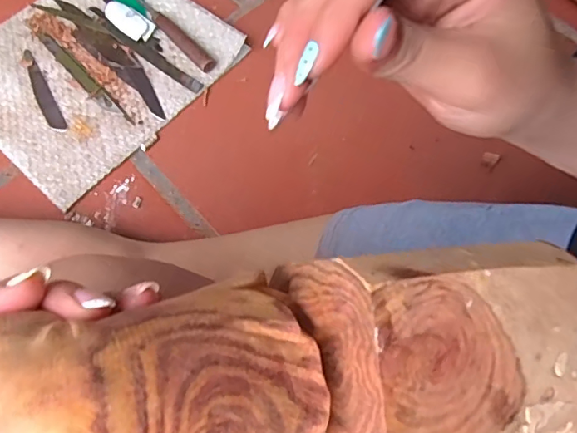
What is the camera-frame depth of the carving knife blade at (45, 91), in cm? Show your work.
Edges: (23, 52), (61, 131)
Real span parallel to the image plane ≈ 11.1 cm
Span in the image = √((61 - 23)² + (131 - 52)²) = 88 px
Focal length ≈ 490 px
Depth = focal length × real span / span in the image = 490 × 11.1 / 88 = 61.8 cm
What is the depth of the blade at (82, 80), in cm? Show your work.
Edges: (42, 31), (132, 124)
Real span parallel to the image plane ≈ 16.3 cm
Span in the image = √((132 - 42)² + (124 - 31)²) = 129 px
Depth = focal length × real span / span in the image = 490 × 16.3 / 129 = 61.9 cm
